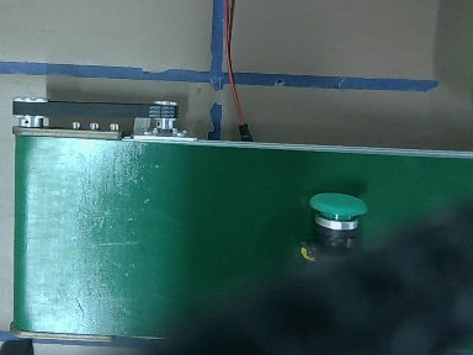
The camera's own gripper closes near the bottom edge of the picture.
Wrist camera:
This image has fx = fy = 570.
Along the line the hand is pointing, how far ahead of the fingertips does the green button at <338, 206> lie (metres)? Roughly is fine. 0.24m.
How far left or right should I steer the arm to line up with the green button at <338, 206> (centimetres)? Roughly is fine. Right by 11cm.
